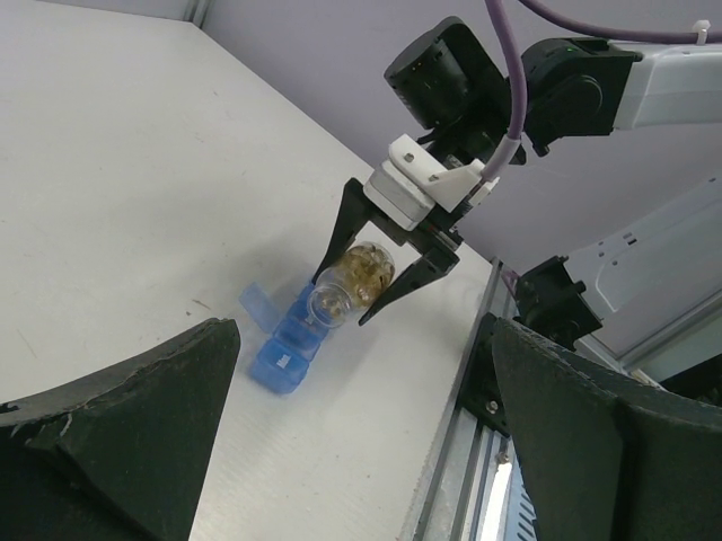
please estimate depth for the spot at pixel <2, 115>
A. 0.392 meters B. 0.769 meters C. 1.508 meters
A

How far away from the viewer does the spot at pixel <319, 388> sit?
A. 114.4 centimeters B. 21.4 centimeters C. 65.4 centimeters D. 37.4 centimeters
D

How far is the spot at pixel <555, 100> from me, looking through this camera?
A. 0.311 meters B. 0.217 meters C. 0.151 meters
A

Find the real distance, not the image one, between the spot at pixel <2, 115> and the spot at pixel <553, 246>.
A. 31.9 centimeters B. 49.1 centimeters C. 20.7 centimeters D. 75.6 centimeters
D

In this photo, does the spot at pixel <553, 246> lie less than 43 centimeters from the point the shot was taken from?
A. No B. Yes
A

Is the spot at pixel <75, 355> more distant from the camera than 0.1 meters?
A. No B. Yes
B

